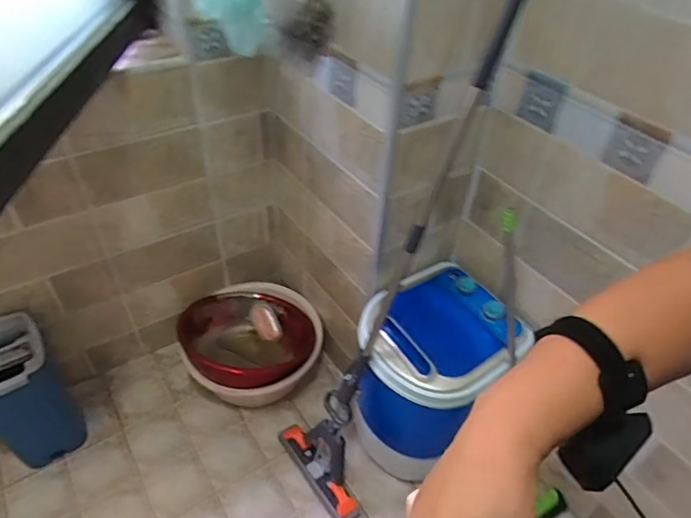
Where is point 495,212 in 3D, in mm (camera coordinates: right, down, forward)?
(349, -108, 1167)

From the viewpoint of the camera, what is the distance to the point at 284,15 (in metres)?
0.738

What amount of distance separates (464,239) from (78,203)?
36.20 inches

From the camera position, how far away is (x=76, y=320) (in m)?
1.390

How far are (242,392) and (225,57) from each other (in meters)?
0.853

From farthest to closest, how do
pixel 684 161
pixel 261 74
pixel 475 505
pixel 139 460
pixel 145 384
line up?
pixel 145 384 > pixel 139 460 > pixel 261 74 > pixel 684 161 > pixel 475 505

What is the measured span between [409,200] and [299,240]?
1.499ft

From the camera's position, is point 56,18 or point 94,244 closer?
point 56,18

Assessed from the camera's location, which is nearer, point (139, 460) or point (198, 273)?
point (139, 460)

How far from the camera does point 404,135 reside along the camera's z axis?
981 millimetres

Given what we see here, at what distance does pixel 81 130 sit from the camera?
1082mm

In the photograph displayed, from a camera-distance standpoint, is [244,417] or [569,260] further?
[244,417]

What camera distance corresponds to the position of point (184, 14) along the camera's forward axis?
111.6cm

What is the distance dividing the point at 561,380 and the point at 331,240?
1.022m

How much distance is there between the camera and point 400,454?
1257 mm

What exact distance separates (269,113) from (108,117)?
14.71 inches

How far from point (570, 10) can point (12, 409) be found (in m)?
1.381

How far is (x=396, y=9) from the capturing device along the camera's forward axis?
83.3 centimetres

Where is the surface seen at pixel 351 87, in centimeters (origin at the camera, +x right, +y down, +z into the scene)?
(1.2, -33.2, 96.8)

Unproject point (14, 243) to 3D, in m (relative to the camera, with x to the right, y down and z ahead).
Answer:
(-0.733, -0.035, 1.110)

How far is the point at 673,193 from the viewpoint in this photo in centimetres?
78.8

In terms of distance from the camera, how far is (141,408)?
1.467 m

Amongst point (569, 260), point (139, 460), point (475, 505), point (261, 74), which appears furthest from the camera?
point (139, 460)
